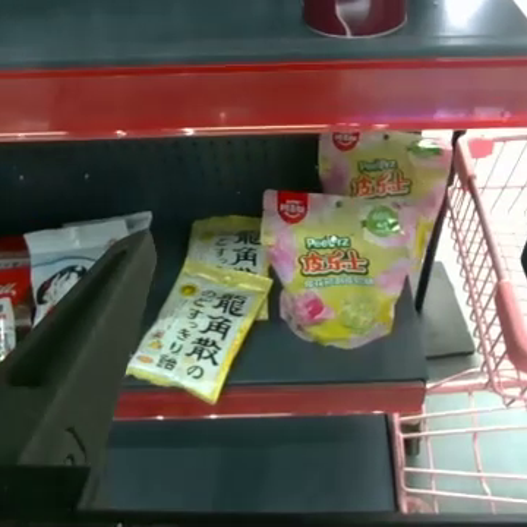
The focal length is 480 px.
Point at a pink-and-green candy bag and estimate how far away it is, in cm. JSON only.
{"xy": [338, 264], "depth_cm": 55.6}
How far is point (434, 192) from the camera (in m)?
0.634
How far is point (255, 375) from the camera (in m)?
0.614
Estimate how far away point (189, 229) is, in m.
0.776
